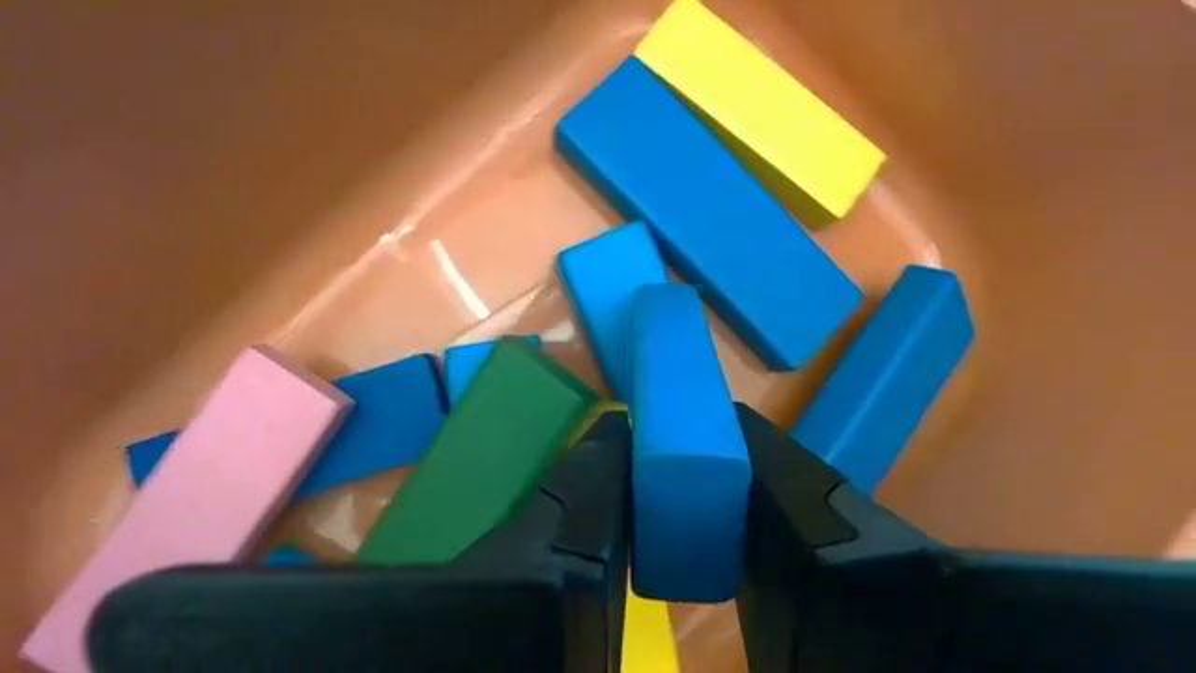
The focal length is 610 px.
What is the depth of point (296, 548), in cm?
14.8
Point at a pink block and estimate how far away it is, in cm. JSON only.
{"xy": [217, 488], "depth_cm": 12.3}
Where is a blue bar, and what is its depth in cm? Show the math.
Pixel: (638, 143)
Edges: (590, 94), (827, 341)
Size in pixels = sqrt((827 - 590)^2 + (341 - 94)^2) = 342 px
Real size ≈ 8.9 cm
Distance = focal length * real size / size in pixels = 610 * 8.9 / 342 = 15.9 cm
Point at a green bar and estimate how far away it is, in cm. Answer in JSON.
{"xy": [520, 410], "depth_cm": 13.5}
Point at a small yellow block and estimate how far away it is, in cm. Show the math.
Pixel: (804, 150)
Edges: (728, 144), (787, 74)
Size in pixels = sqrt((787 - 728)^2 + (144 - 74)^2) = 92 px
Real size ≈ 2.5 cm
Distance = focal length * real size / size in pixels = 610 * 2.5 / 92 = 16.6 cm
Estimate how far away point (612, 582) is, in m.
0.069
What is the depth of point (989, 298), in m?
0.171
